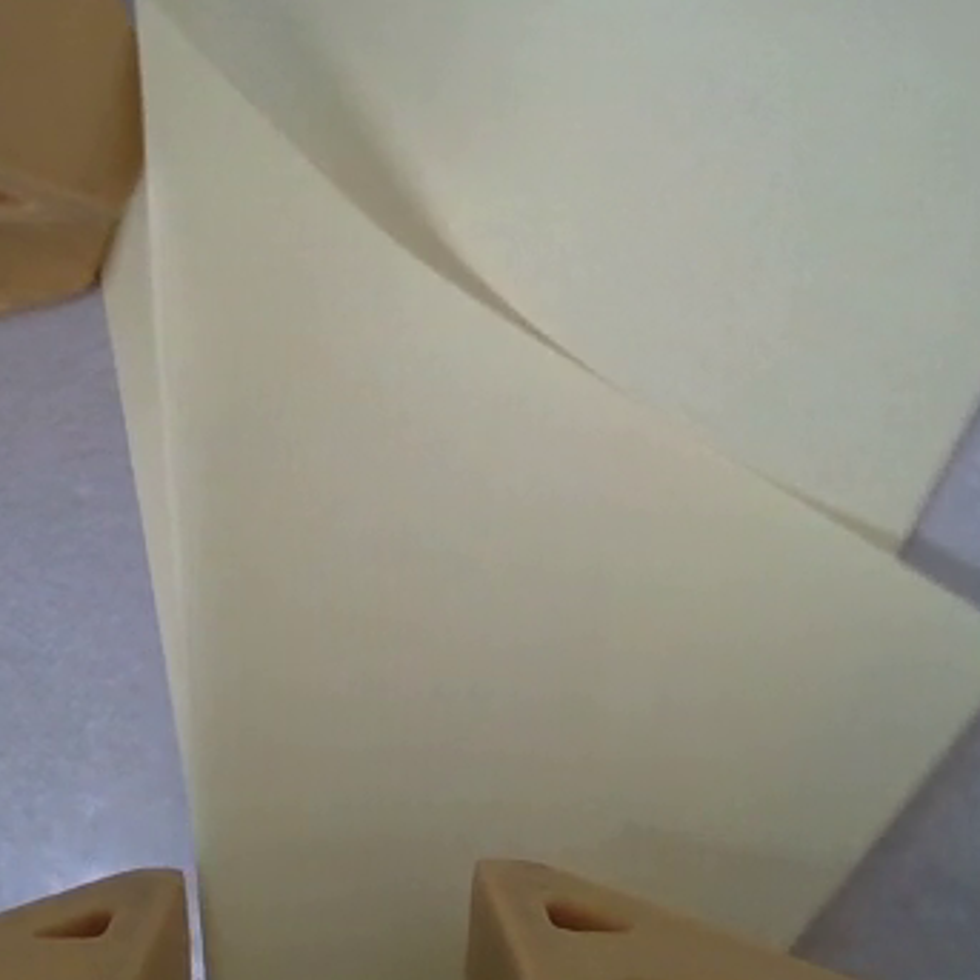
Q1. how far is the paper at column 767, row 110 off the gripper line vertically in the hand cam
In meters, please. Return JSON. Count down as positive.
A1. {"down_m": -0.059}

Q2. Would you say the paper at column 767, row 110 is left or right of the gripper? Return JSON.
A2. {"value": "right"}

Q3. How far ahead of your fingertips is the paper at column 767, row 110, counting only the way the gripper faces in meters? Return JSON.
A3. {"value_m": 0.041}

